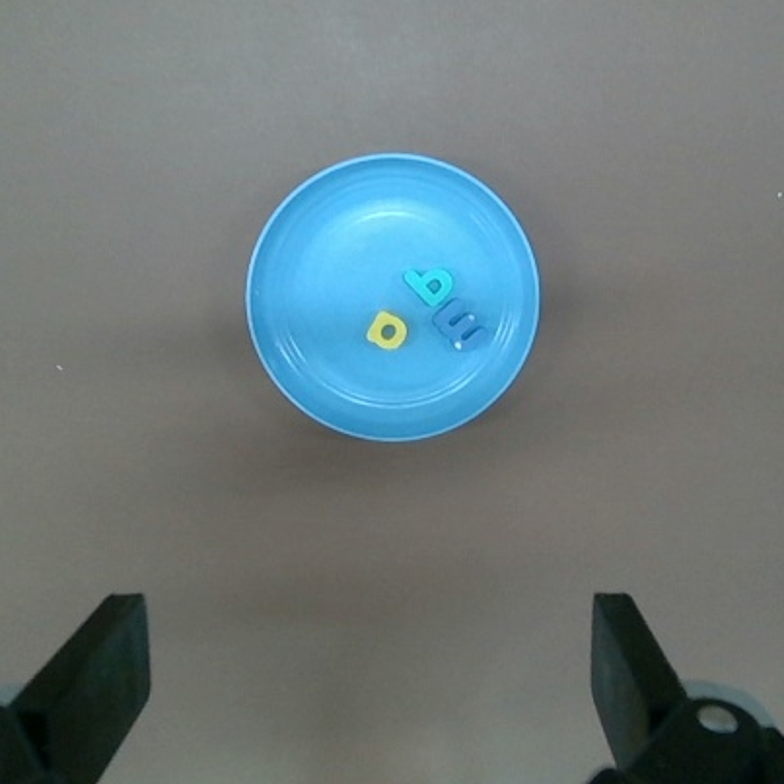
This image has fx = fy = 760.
- the blue plate at 395,279 span across: 20 centimetres
